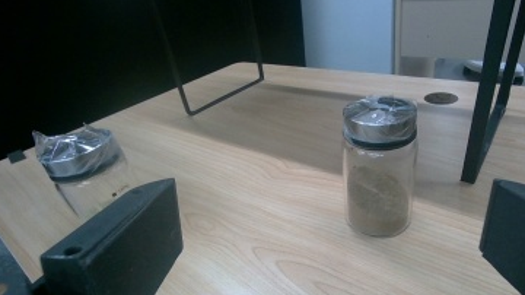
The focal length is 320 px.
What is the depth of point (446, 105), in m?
0.535
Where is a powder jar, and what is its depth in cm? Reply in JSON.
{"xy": [379, 168], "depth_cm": 26.3}
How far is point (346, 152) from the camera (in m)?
0.274
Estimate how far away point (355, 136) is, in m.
0.258
